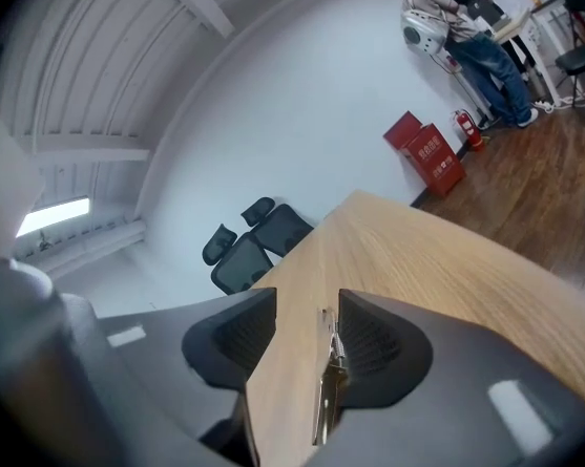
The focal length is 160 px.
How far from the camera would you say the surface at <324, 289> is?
It's 0.272 metres away.
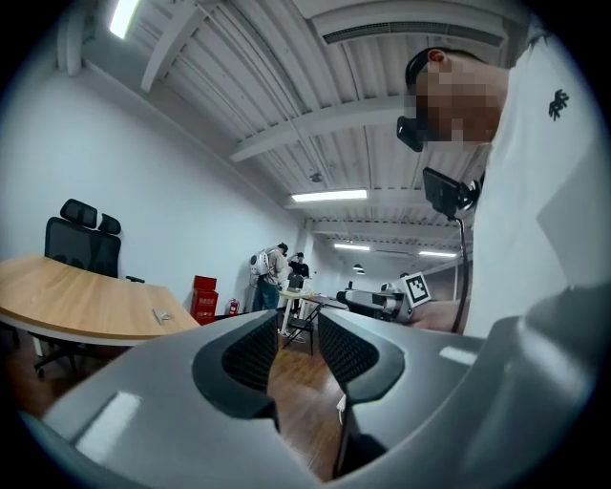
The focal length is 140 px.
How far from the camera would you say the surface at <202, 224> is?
It's 1.599 metres away.
